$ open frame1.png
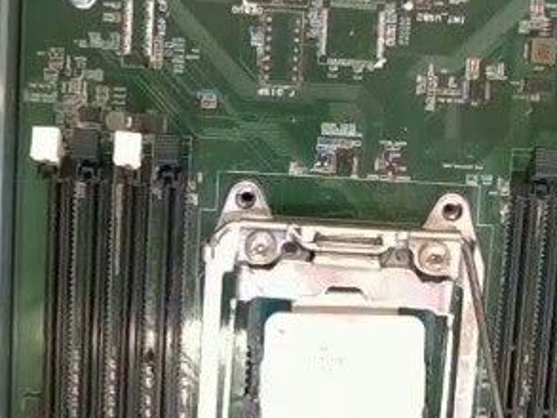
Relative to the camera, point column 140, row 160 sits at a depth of 0.191 metres.
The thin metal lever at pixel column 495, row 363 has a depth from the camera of 0.211 metres.
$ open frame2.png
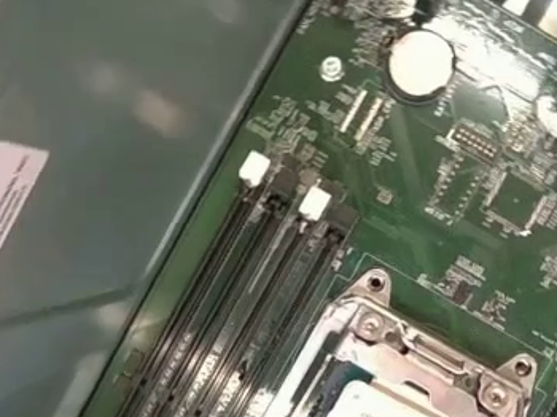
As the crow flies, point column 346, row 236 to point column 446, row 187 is 0.038 metres.
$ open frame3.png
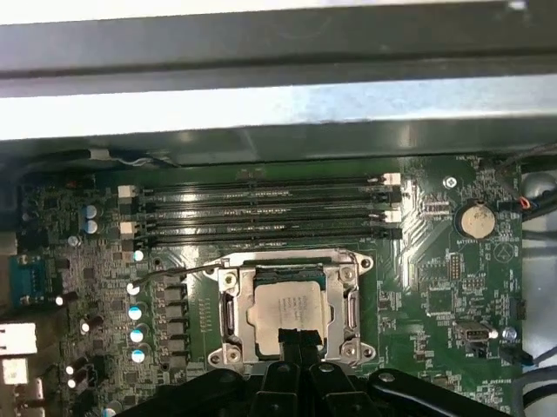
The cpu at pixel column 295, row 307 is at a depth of 0.204 metres.
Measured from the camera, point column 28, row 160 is 0.152 metres away.
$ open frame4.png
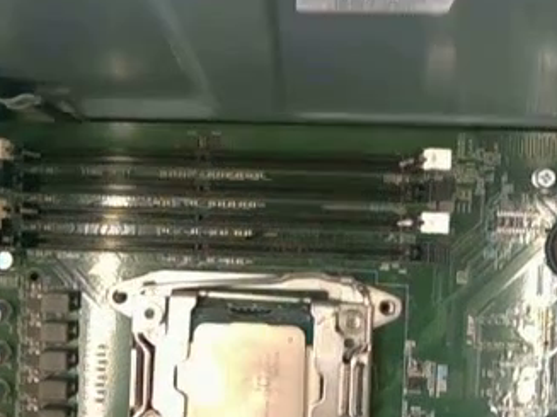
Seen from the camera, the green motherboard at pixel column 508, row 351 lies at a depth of 0.236 metres.
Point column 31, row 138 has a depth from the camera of 0.245 metres.
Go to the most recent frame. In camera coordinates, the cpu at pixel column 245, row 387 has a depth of 0.229 metres.
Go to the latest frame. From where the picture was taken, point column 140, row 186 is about 0.242 metres away.
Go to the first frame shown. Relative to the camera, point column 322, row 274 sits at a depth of 0.202 metres.
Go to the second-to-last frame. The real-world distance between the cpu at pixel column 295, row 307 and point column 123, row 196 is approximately 0.118 metres.
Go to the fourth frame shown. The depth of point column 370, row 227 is 0.238 metres.
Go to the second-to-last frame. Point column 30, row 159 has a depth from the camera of 0.152 metres.
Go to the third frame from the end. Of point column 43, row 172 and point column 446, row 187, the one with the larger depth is point column 446, row 187.
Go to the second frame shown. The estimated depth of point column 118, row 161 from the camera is 0.140 metres.
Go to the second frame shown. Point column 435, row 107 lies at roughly 0.205 metres from the camera.
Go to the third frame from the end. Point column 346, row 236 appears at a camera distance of 0.195 metres.
